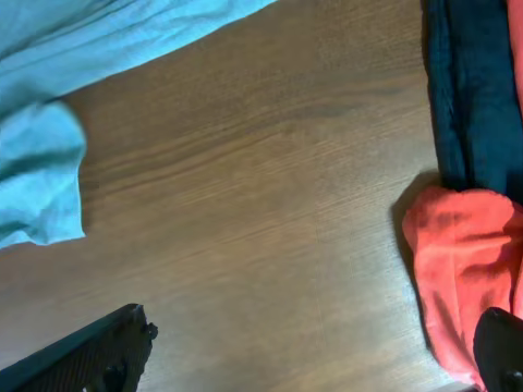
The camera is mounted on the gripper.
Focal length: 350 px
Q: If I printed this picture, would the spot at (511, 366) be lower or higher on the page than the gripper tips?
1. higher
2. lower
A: 2
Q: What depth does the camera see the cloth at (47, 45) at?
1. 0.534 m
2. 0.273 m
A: 2
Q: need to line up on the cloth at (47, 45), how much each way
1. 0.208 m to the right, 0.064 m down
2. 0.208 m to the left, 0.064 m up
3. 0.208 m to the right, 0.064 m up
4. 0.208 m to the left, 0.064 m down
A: 2
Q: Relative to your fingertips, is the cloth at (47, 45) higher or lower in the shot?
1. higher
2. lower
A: 1
